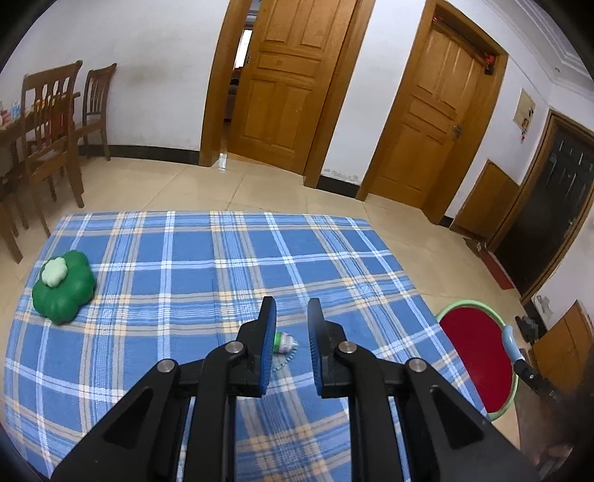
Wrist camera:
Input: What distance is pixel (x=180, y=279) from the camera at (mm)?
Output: 230 mm
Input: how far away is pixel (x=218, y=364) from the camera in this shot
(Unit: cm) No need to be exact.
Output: 6 cm
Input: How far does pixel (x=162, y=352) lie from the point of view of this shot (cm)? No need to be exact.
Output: 16 cm
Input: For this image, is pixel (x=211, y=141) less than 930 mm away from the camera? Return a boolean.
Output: false
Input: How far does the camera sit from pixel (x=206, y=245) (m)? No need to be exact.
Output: 0.28 m
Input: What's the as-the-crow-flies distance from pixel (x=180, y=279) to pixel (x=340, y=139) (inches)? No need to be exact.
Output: 65 in
